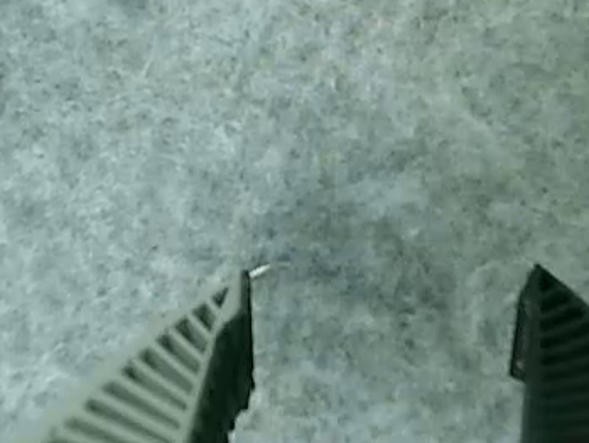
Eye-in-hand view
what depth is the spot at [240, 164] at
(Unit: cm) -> Approx. 14.8 cm.
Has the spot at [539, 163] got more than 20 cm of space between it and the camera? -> Nope.
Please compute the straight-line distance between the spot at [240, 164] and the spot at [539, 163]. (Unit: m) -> Approx. 0.058 m.
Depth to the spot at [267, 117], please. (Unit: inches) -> Approx. 5.7 in.
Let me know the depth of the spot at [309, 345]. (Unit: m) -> Approx. 0.153 m.
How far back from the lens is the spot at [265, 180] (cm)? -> Approx. 14.8 cm.
